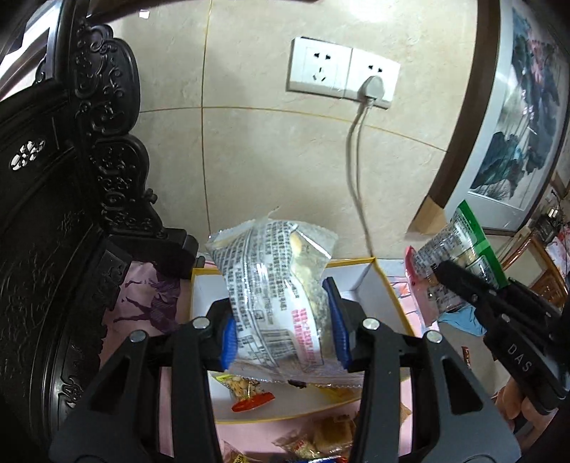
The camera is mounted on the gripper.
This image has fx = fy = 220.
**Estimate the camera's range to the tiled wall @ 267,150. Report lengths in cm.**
34.7

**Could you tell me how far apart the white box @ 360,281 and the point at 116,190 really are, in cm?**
49.1

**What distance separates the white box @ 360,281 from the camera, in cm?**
42.9

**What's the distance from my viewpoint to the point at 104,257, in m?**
0.311

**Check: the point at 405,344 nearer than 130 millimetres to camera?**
yep

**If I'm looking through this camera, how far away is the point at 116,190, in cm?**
27.7

